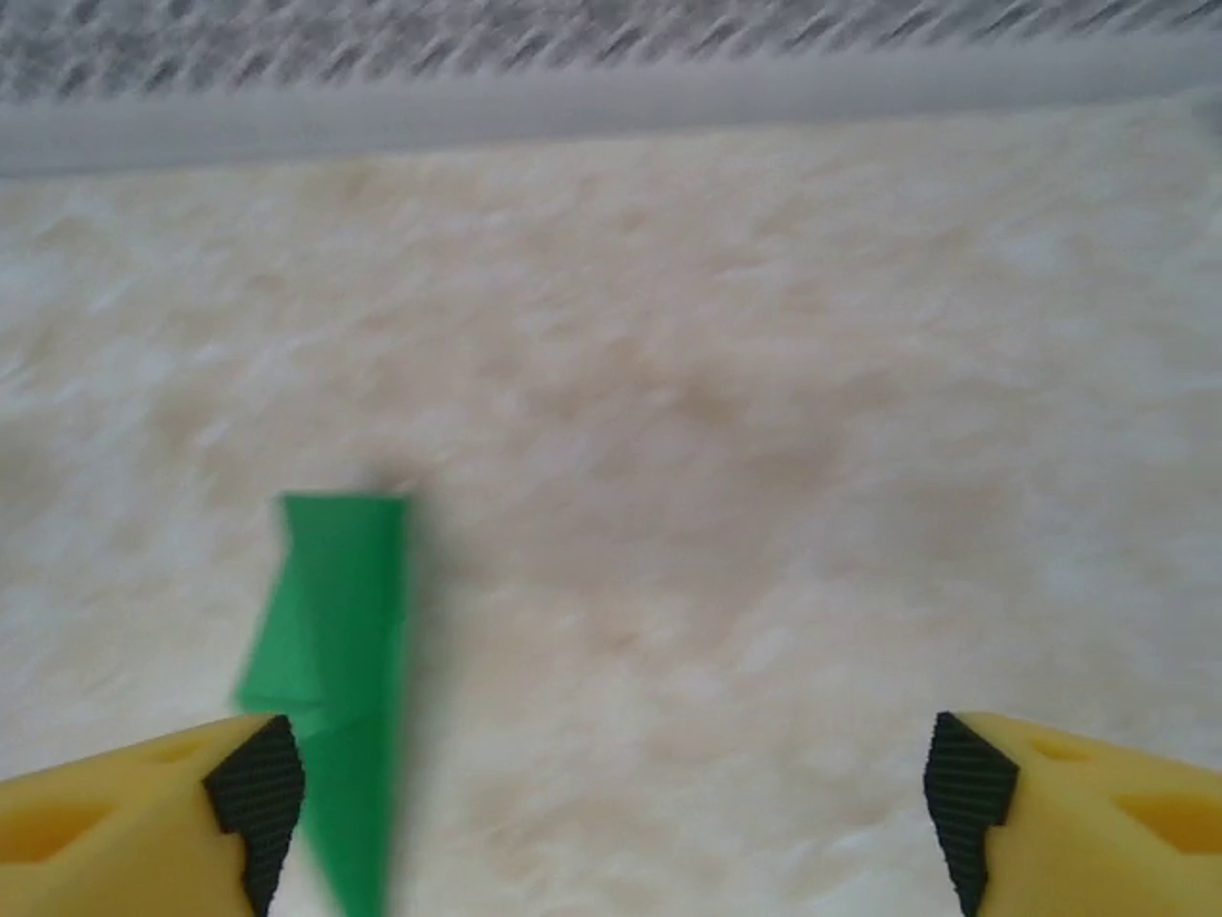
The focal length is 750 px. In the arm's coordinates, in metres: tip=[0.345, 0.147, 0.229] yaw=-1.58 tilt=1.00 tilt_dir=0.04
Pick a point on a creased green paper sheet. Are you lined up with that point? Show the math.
Creased green paper sheet: pixel (329, 660)
Where the gripper would land if it went straight down: (661, 864)
Error right in the image ≈ -0.135 m
Error up in the image ≈ 0.077 m
Image right, in the arm's axes = (cos(yaw), sin(yaw)) = (cos(-1.58), sin(-1.58)) = (-0.009, -1.000)
Image up, in the arm's axes = (-sin(yaw), cos(yaw)) = (1.000, -0.009)
Move = error right × image right + error up × image up = -0.135 × (-0.009, -1.000) + 0.077 × (1.000, -0.009) = (0.078, 0.134) m
New position = tip + move = (0.345, 0.147) + (0.078, 0.134) = (0.423, 0.281) m
Distance to move = √(0.078² + 0.134²) = 0.155 m
Lined up (within 0.02 m)? 0.155 ≥ 0.02, so no
